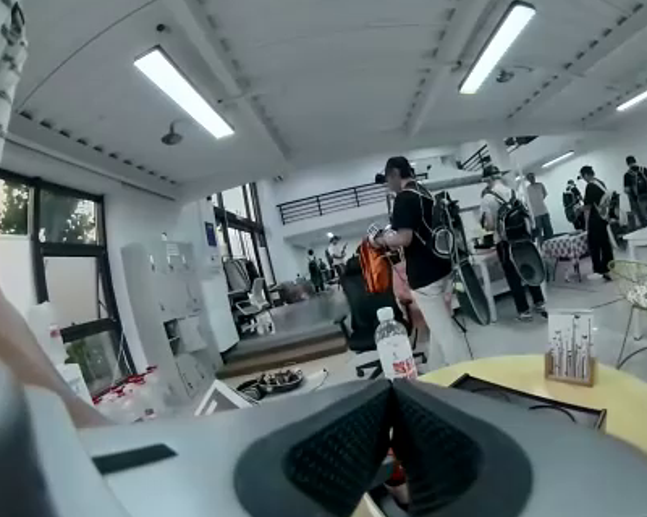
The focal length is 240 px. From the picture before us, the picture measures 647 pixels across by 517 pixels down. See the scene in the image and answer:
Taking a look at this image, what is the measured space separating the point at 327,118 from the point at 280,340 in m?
3.05

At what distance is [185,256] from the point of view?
333.5 cm

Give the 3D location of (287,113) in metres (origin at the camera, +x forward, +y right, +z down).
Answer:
(2.787, -0.507, -1.717)

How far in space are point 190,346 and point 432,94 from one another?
408.7 centimetres

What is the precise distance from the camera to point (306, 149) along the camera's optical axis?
12.144 feet

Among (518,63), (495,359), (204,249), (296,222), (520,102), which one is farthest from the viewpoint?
(296,222)

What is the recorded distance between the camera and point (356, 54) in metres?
1.92

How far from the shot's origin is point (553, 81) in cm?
191.7

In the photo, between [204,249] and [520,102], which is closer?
[520,102]

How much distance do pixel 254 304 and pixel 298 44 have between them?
370.8cm

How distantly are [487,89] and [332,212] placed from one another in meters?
3.60

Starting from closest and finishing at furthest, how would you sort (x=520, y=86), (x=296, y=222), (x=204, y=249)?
(x=520, y=86)
(x=204, y=249)
(x=296, y=222)

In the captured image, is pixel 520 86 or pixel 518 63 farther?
pixel 520 86

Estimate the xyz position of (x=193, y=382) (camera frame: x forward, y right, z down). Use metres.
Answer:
(2.779, -1.635, 1.442)

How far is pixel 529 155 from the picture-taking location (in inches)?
148.53

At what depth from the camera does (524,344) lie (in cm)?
153.0

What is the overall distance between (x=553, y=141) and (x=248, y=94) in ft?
17.92

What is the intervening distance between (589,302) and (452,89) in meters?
3.09

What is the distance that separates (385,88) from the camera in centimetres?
246.1

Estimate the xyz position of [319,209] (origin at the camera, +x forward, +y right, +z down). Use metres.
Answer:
(5.204, -0.104, -1.036)

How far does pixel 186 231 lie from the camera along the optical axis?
4.17 meters

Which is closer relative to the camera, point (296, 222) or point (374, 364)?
point (374, 364)

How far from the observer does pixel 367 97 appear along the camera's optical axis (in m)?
2.64
